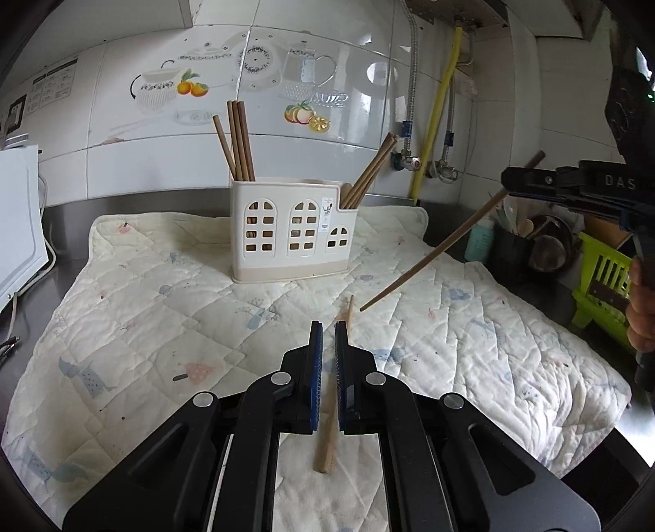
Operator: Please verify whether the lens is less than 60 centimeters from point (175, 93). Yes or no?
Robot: Yes.
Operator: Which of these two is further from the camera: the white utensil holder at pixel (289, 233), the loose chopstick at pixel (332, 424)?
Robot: The white utensil holder.
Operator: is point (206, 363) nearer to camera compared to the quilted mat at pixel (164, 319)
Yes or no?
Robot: Yes.
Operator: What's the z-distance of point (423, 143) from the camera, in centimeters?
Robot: 57.9 centimeters.
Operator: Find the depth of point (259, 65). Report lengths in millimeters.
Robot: 368 millimeters.
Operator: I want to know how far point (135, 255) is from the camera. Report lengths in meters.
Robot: 0.363 meters.
